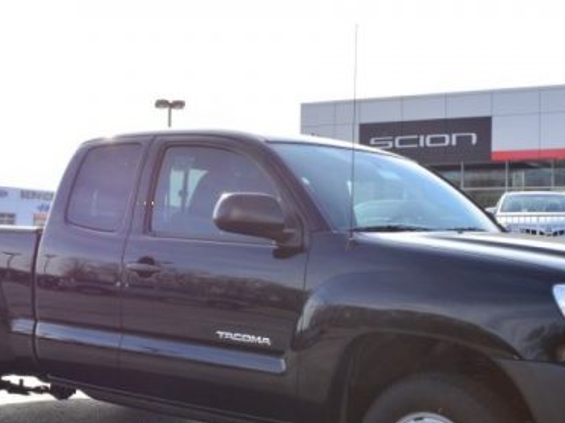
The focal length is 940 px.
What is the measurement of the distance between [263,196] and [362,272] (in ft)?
2.01

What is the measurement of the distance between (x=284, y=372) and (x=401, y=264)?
30.8 inches

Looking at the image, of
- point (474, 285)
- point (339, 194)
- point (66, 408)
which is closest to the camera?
point (474, 285)

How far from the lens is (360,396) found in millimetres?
4270

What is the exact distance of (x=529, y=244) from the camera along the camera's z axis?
13.7 ft

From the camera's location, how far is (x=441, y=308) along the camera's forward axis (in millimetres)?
3804

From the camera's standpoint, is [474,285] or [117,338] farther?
[117,338]

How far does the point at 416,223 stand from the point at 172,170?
54.8 inches

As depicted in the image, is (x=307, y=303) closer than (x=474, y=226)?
Yes

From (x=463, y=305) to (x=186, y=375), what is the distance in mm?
1601

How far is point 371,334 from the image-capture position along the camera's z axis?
13.3 ft

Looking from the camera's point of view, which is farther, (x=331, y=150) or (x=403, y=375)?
(x=331, y=150)

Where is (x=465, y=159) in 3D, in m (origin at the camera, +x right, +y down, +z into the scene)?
(7.16, -2.02, 36.63)

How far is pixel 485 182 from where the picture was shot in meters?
37.5

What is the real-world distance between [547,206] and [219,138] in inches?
518

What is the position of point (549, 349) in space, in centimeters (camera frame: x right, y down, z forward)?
(103, 53, 356)

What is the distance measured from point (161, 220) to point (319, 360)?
137 cm

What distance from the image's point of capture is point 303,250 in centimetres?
433

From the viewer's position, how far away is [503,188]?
36.4 m

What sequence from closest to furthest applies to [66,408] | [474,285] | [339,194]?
[474,285] → [339,194] → [66,408]

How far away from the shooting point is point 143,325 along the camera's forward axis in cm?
492

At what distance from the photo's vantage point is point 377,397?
4131 millimetres

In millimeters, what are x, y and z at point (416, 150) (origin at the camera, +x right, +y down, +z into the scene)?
(5407, -2440, 37756)
